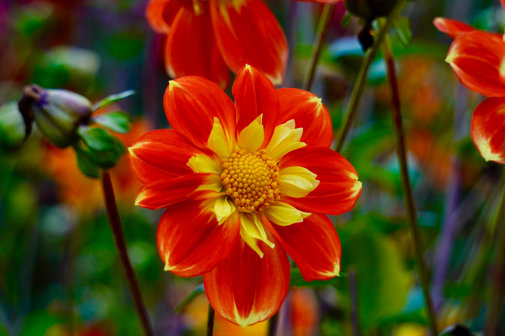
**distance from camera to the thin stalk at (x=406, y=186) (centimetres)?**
28.7 cm

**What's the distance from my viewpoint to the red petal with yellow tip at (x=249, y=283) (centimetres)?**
24.1 cm

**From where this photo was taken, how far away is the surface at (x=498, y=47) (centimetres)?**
25.9 cm

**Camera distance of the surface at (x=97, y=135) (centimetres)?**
27.8 cm

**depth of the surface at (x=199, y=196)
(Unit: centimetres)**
24.4 cm

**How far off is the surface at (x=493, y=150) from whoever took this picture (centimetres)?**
24.6 cm

